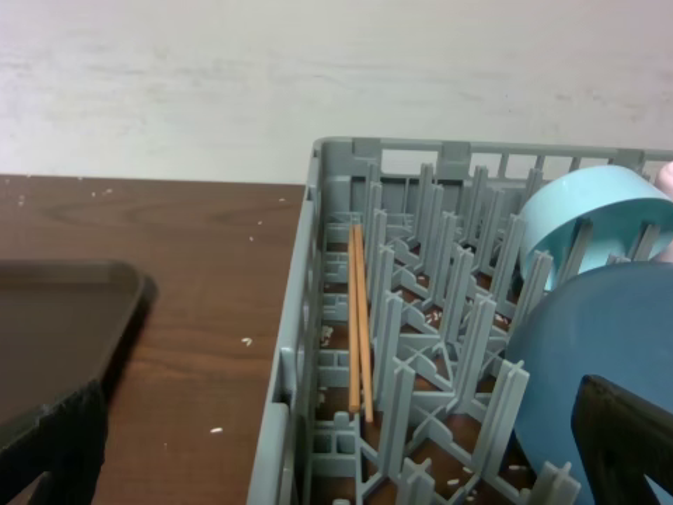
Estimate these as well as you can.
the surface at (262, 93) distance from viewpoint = 56 cm
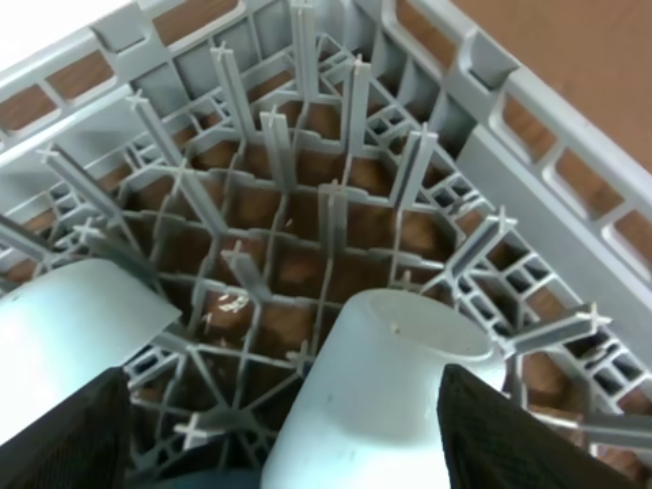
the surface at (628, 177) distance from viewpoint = 19 cm
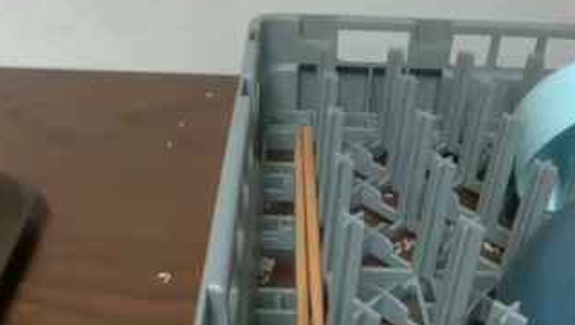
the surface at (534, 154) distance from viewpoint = 33 cm
